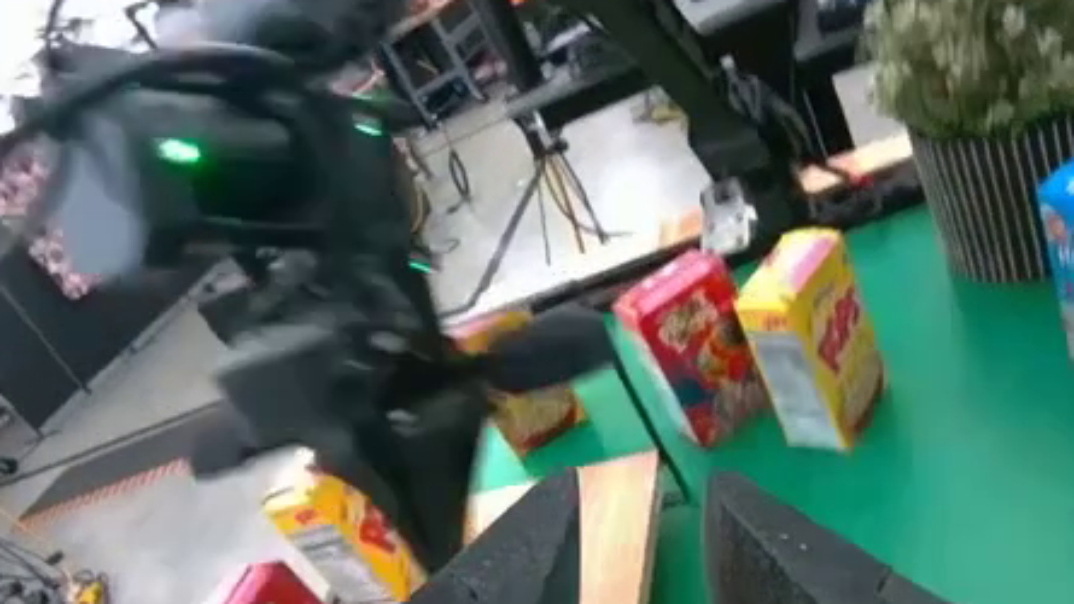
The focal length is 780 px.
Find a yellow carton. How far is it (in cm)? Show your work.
Location: (809, 332)
Opposite edges: (779, 243), (846, 450)
Size in pixels = sqrt((846 - 779)**2 + (450 - 243)**2) = 218 px
Real size ~ 13.8 cm
Distance = focal length * real size / size in pixels = 780 * 13.8 / 218 = 49.4 cm
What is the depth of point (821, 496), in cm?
48.1
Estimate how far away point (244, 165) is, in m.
0.281
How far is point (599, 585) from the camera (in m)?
0.444
